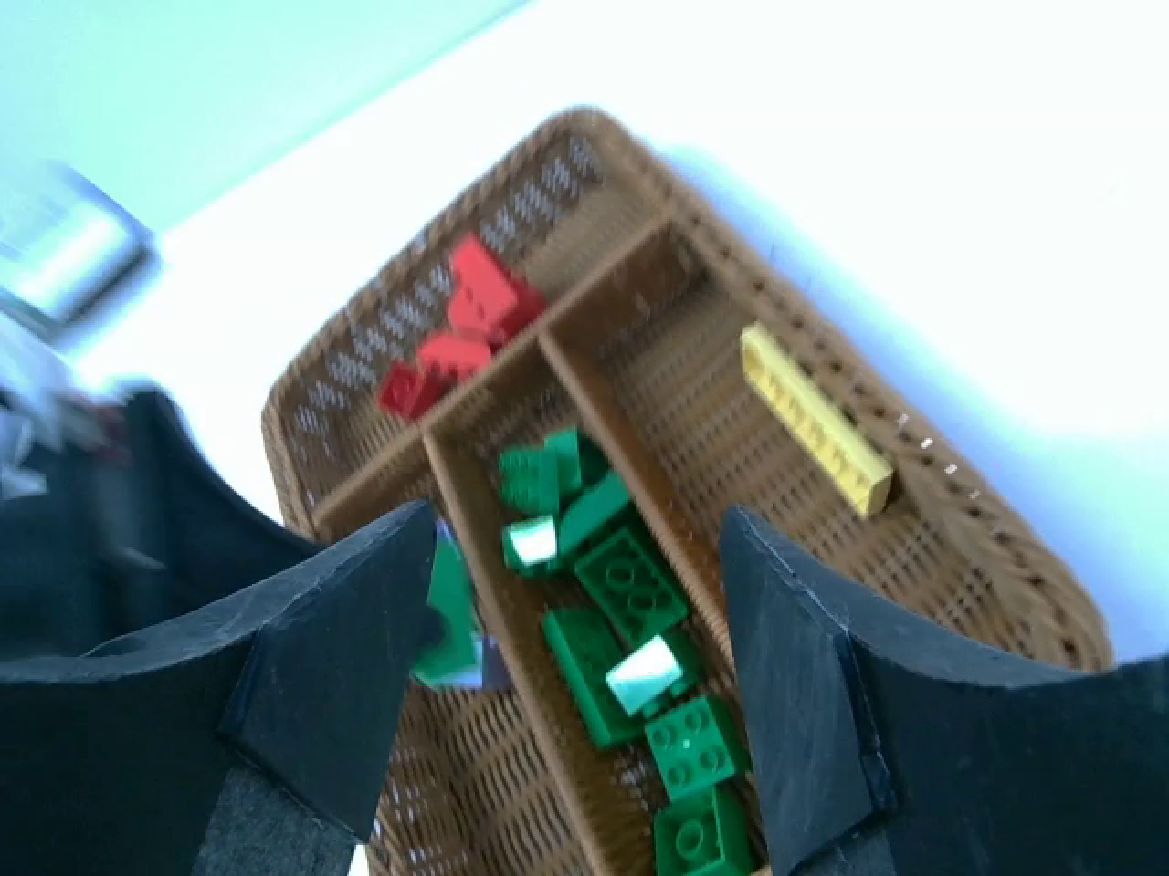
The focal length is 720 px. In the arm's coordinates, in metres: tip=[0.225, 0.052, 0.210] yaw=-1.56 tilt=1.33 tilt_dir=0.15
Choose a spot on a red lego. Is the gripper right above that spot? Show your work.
Red lego: pixel (494, 305)
Going straight down, the gripper lands at: (824, 641)
Error right in the picture ≈ -0.131 m
Error up in the picture ≈ 0.169 m
Picture right, in the arm's axes = (cos(yaw), sin(yaw)) = (cos(-1.56), sin(-1.56)) = (0.011, -1.000)
Picture up, in the arm's axes = (-sin(yaw), cos(yaw)) = (1.000, 0.011)
Move = error right * picture right + error up * picture up = -0.131 * (0.011, -1.000) + 0.169 * (1.000, 0.011) = (0.168, 0.133) m
Target = tip + move = (0.225, 0.052) + (0.168, 0.133) = (0.393, 0.185) m
Distance to move = sqrt(0.168^2 + 0.133^2) = 0.214 m
Lined up (within 0.02 m)? 0.214 >= 0.02, so no
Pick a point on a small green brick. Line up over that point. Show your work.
Small green brick: pixel (700, 831)
Going straight down, the gripper lands at: (824, 641)
Error right in the picture ≈ -0.048 m
Error up in the picture ≈ -0.072 m
Picture right, in the arm's axes = (cos(yaw), sin(yaw)) = (cos(-1.56), sin(-1.56)) = (0.011, -1.000)
Picture up, in the arm's axes = (-sin(yaw), cos(yaw)) = (1.000, 0.011)
Move = error right * picture right + error up * picture up = -0.048 * (0.011, -1.000) + (-0.072) * (1.000, 0.011) = (-0.073, 0.047) m
Target = tip + move = (0.225, 0.052) + (-0.073, 0.047) = (0.152, 0.099) m
Distance to move = sqrt((-0.073)^2 + 0.047^2) = 0.087 m
Lined up already (within 0.02 m)? 0.087 >= 0.02, so no
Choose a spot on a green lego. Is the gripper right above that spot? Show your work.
Green lego: pixel (578, 634)
Going straight down, the gripper lands at: (824, 641)
Error right in the picture ≈ -0.102 m
Error up in the picture ≈ 0.006 m
Picture right, in the arm's axes = (cos(yaw), sin(yaw)) = (cos(-1.56), sin(-1.56)) = (0.011, -1.000)
Picture up, in the arm's axes = (-sin(yaw), cos(yaw)) = (1.000, 0.011)
Move = error right * picture right + error up * picture up = -0.102 * (0.011, -1.000) + 0.006 * (1.000, 0.011) = (0.005, 0.102) m
Target = tip + move = (0.225, 0.052) + (0.005, 0.102) = (0.230, 0.154) m
Distance to move = sqrt(0.005^2 + 0.102^2) = 0.102 m
Lined up (within 0.02 m)? 0.102 >= 0.02, so no
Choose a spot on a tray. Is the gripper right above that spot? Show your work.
Tray: pixel (631, 356)
Going straight down, the gripper lands at: (824, 641)
Error right in the picture ≈ -0.086 m
Error up in the picture ≈ 0.159 m
Picture right, in the arm's axes = (cos(yaw), sin(yaw)) = (cos(-1.56), sin(-1.56)) = (0.011, -1.000)
Picture up, in the arm's axes = (-sin(yaw), cos(yaw)) = (1.000, 0.011)
Move = error right * picture right + error up * picture up = -0.086 * (0.011, -1.000) + 0.159 * (1.000, 0.011) = (0.158, 0.088) m
Target = tip + move = (0.225, 0.052) + (0.158, 0.088) = (0.383, 0.140) m
Distance to move = sqrt(0.158^2 + 0.088^2) = 0.181 m
Lined up (within 0.02 m)? 0.181 >= 0.02, so no
